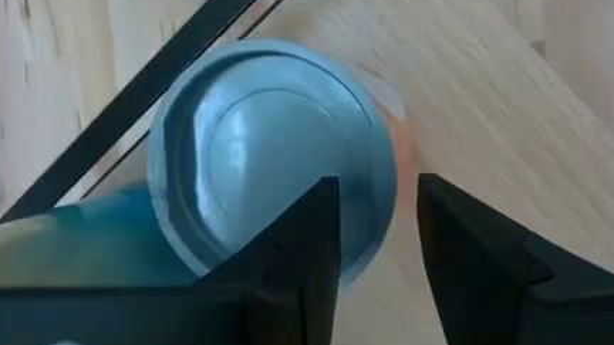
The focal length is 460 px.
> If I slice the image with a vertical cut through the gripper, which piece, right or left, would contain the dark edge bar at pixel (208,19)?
Left.
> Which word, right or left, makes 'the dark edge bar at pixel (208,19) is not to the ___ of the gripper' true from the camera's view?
Right.
